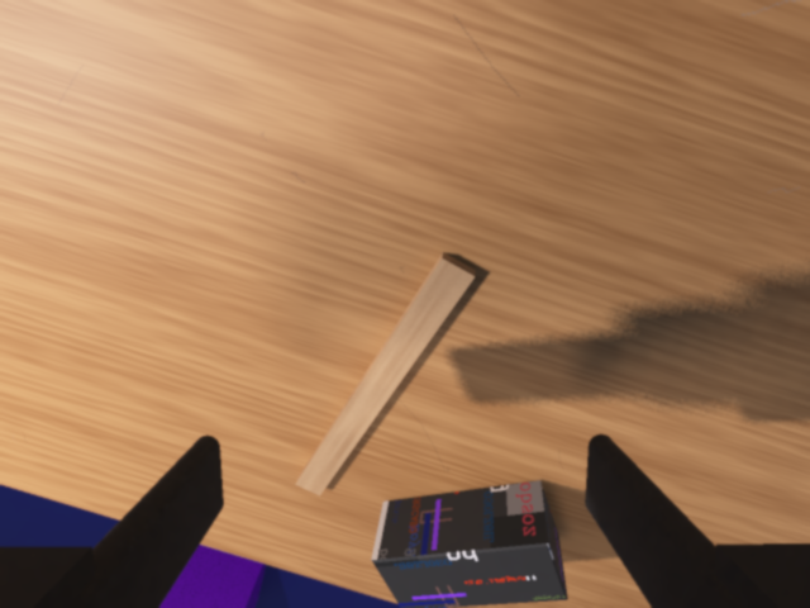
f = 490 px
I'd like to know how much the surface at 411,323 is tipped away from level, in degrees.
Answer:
around 0°
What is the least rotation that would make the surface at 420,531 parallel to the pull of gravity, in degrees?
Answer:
around 0°
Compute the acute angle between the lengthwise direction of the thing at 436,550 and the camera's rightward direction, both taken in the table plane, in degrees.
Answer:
around 21°
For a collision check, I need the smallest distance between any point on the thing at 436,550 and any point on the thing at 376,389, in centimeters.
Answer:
around 2.9 cm
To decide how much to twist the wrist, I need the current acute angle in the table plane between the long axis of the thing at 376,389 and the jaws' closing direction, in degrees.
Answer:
around 62°
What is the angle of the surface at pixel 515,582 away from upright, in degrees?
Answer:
around 90°
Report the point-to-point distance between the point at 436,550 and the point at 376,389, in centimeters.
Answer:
around 7.4 cm
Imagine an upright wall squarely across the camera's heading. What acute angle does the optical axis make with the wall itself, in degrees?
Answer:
around 31°
